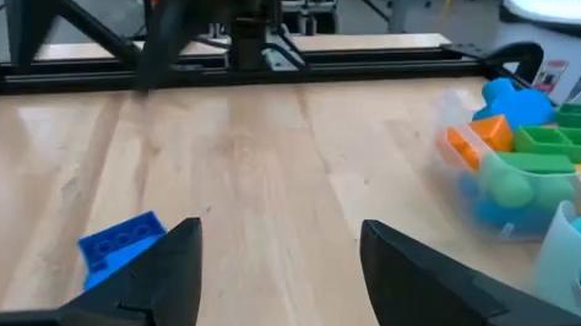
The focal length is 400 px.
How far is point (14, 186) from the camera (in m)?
0.393
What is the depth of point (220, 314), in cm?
28.4
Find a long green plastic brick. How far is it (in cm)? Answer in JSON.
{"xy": [544, 164], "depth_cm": 31.5}
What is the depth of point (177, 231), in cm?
9.6
